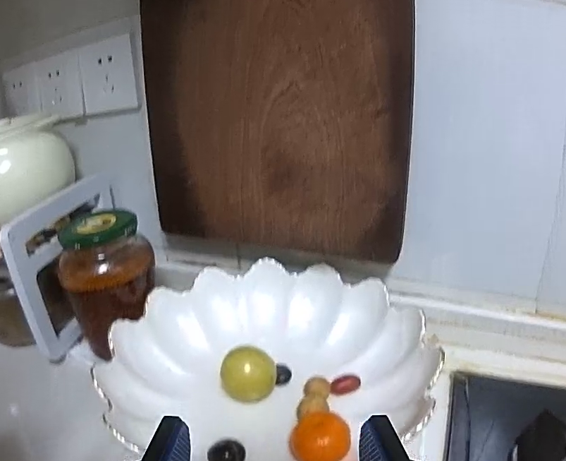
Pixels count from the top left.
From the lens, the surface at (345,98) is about 0.368 meters away.
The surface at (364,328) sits 0.418 meters from the camera.
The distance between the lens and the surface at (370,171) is 0.383 meters.
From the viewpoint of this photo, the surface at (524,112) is 0.341 meters away.
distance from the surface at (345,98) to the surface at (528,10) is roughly 0.191 meters
